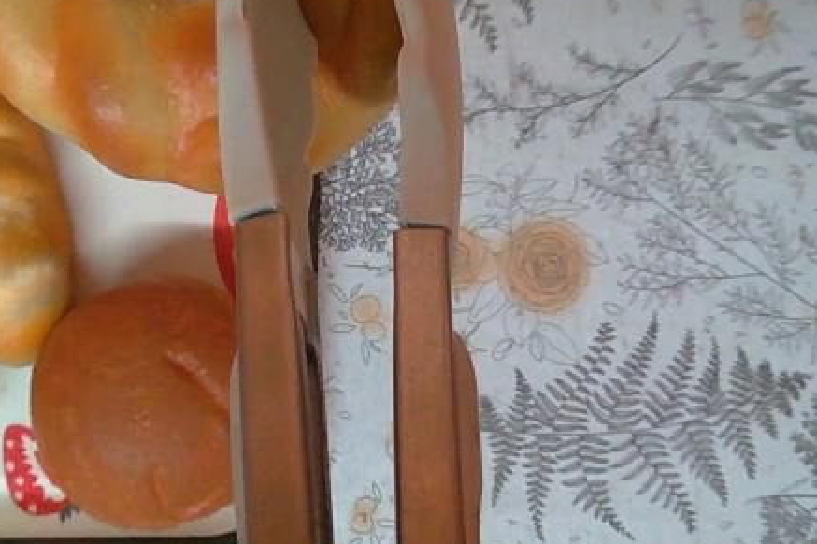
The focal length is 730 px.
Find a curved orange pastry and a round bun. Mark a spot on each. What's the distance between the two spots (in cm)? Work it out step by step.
Curved orange pastry: pixel (100, 53), depth ~ 12.9 cm
Round bun: pixel (133, 369), depth ~ 24.4 cm
Difference across the image ~ 6.3 cm
Depth difference = 24.4 - 12.9 = 11.5 cm
Total distance = sqrt(difference across the image**2 + depth difference**2) = sqrt(6.3**2 + 11.5**2) = 13.1 cm
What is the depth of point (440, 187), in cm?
8.7
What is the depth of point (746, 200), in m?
0.319
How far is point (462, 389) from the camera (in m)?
0.082
